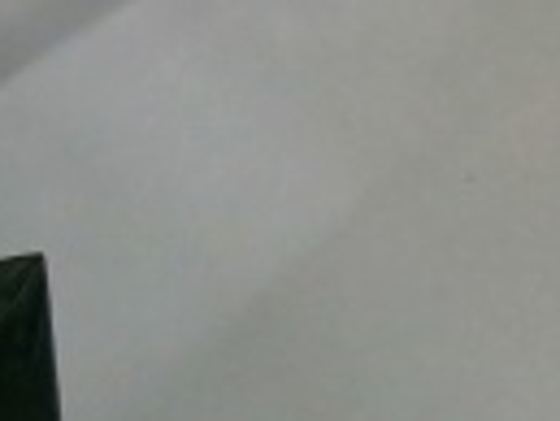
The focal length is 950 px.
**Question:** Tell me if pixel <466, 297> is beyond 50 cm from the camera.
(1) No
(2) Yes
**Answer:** 1

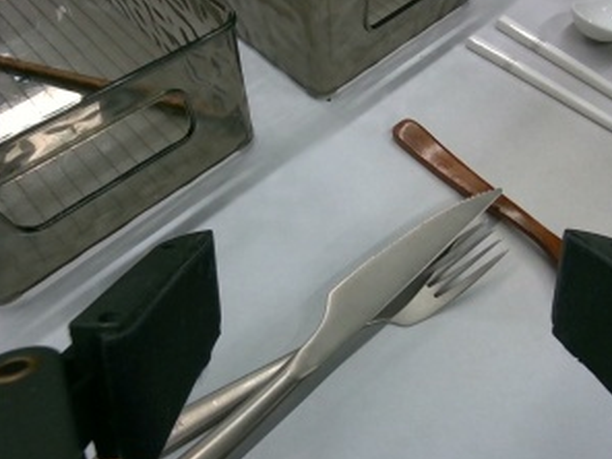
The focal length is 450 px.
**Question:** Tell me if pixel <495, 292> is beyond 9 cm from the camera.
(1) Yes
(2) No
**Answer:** 1

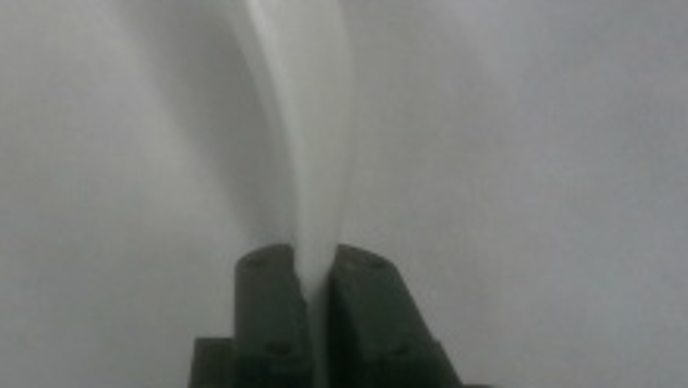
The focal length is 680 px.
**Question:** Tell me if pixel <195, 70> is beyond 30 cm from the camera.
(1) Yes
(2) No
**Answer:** 2

